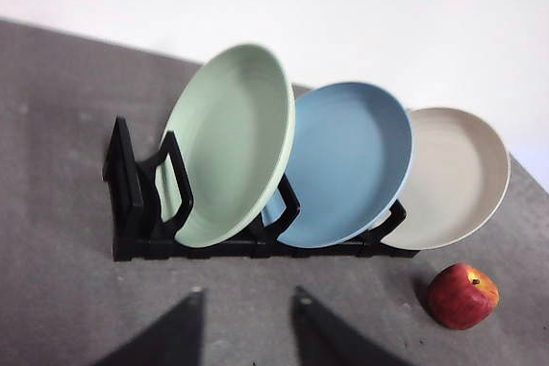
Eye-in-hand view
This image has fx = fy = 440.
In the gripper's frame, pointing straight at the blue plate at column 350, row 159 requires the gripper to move down.
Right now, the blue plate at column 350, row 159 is 38 cm from the gripper tips.
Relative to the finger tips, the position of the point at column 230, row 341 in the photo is lower.
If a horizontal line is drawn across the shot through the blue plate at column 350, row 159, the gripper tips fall below it.
